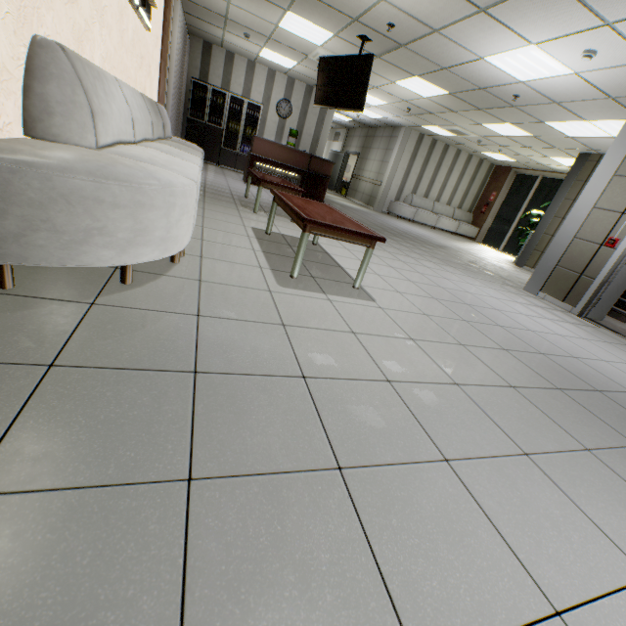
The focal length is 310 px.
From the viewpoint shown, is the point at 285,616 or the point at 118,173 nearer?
the point at 285,616

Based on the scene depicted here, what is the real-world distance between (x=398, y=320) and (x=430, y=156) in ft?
42.9

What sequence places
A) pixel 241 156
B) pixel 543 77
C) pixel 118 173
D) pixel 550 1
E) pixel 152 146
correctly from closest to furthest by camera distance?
pixel 118 173, pixel 152 146, pixel 550 1, pixel 543 77, pixel 241 156

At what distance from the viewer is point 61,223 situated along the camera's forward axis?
1401mm

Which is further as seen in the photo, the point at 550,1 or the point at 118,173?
the point at 550,1

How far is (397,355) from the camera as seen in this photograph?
202 centimetres

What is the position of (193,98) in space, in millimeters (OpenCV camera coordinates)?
(-3655, -6549, 9547)

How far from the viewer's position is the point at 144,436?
1006 mm

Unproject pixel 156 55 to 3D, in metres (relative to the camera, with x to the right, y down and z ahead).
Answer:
(-2.58, -4.27, 5.18)

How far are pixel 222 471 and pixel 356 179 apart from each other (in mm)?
16455

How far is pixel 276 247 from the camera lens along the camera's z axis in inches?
138

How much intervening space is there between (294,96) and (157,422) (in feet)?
40.7

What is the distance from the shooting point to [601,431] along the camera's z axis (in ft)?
6.23

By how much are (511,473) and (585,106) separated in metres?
7.56

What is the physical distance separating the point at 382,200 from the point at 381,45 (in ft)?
25.0

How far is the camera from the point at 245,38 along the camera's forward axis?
8.05 m

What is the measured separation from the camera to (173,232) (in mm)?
1902

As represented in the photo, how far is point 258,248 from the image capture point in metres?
3.28

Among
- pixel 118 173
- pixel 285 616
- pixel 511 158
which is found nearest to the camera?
pixel 285 616

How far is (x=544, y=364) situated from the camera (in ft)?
8.72

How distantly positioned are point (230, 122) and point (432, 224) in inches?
353

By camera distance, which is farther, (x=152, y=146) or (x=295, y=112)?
(x=295, y=112)

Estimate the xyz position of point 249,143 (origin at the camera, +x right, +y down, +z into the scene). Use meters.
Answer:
(-2.21, -5.95, 10.97)
